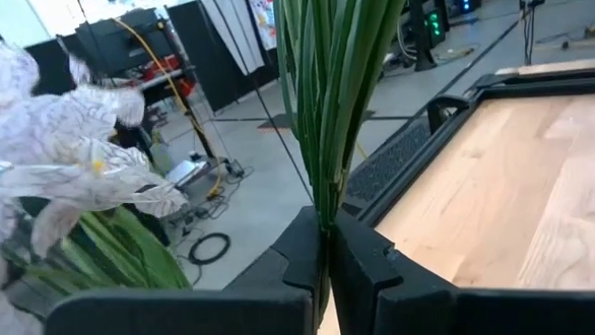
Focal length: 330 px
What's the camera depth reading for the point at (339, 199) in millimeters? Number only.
94
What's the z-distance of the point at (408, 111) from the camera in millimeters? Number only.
2969
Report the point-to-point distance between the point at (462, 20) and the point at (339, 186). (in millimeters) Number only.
5868
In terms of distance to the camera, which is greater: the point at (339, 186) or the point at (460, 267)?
point at (460, 267)
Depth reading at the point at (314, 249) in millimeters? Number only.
74
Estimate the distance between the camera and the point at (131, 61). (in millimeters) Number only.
2437
